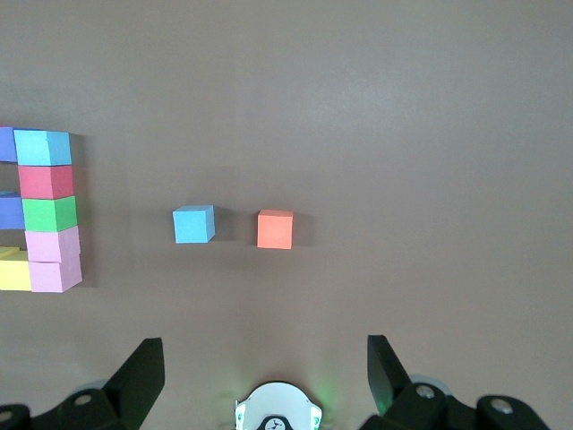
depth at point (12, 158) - 61.7 cm
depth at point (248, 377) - 74.9 cm
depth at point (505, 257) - 67.6 cm
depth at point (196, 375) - 75.3 cm
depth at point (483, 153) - 63.8 cm
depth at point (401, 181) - 65.4 cm
